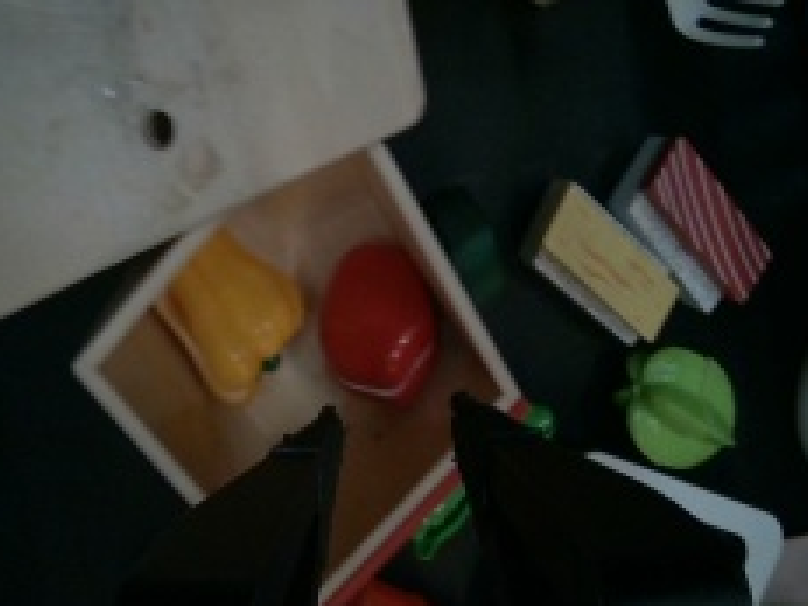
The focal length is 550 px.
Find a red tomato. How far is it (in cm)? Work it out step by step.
Position in the image: (376, 320)
Edges: (320, 322), (435, 322)
Span in the image = 435 - 320 = 115 px
Physical span ~ 5.1 cm
Distance = focal length * physical span / span in the image = 550 * 5.1 / 115 = 24.4 cm
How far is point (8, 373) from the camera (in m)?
0.26
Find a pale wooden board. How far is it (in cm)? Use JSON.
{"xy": [131, 47], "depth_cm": 15.0}
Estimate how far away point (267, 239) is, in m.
0.26
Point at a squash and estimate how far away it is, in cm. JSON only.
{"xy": [236, 313], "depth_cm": 23.0}
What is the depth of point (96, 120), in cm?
15.2
